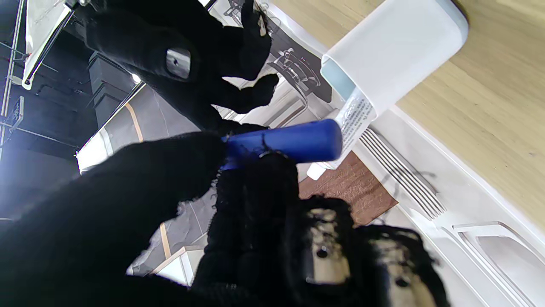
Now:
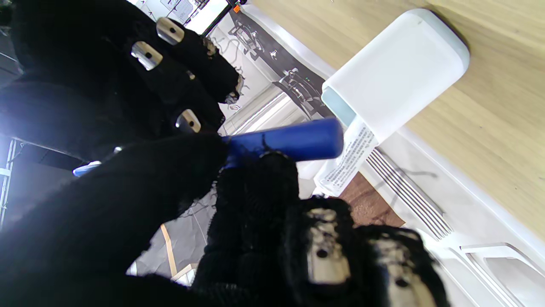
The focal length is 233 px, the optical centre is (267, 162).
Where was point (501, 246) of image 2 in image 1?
[493, 225]
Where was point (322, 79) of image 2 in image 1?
[318, 58]
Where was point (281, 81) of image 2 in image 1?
[276, 61]
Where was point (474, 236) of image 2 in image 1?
[464, 214]
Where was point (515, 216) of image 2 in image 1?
[504, 194]
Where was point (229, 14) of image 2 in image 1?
out of view
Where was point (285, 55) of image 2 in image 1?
[281, 35]
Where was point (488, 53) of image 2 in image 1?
[486, 24]
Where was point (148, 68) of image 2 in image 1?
moved
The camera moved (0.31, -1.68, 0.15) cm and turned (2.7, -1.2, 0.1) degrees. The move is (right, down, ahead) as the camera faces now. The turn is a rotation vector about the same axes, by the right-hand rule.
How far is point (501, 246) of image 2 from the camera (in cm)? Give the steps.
Same point in image 1: (493, 225)
Lens distortion: small
Without the rotation = (493, 225) rotated by (-2.7, 1.2, -0.1) degrees = (506, 238)
Shift in y = 238 - 246 = -8 px, too small to triangulate
Estimated depth ≈ 38.8 cm
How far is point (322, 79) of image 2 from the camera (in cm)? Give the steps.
Same point in image 1: (318, 58)
Lens distortion: small
Without the rotation = (318, 58) rotated by (-2.7, 1.2, -0.1) degrees = (322, 70)
Shift in y = 70 - 79 = -9 px, too small to triangulate
Estimated depth ≈ 69.1 cm
